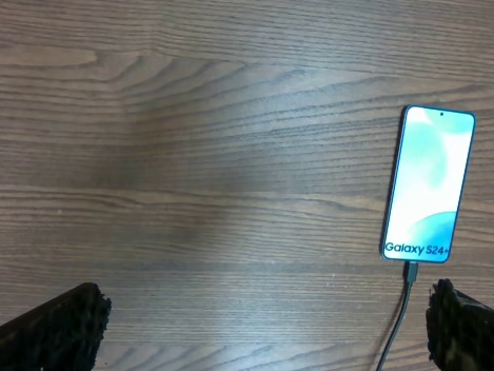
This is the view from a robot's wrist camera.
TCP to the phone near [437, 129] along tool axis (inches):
10.0
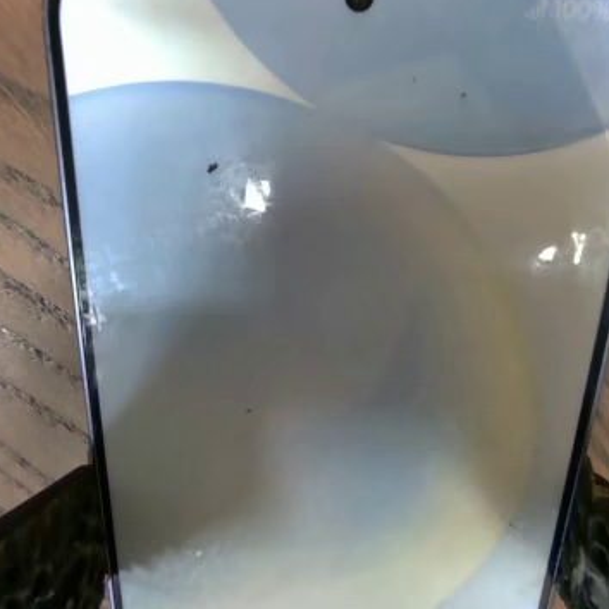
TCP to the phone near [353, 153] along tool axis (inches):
0.2
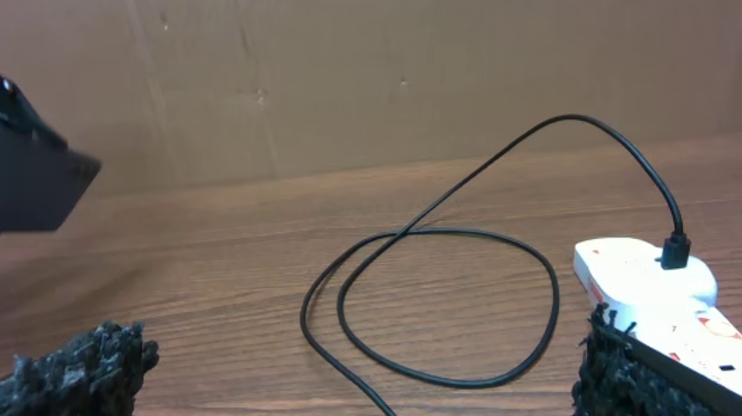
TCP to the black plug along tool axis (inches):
6.6
